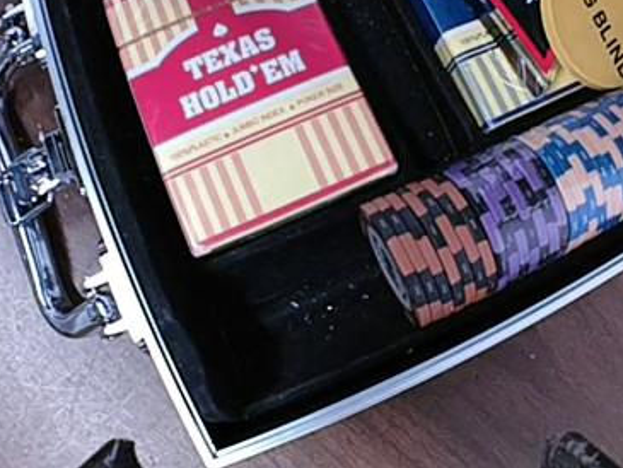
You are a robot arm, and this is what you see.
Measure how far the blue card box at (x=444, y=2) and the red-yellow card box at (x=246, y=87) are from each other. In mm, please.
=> 70
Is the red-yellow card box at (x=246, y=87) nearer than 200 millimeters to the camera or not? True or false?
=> True
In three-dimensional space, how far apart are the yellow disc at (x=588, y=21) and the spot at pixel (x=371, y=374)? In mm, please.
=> 128
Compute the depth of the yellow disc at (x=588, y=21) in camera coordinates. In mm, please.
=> 160
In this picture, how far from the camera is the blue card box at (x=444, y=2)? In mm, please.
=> 173
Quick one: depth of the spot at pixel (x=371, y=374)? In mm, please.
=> 163
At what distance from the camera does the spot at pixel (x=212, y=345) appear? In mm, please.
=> 167
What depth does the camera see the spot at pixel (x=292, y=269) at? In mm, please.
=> 184
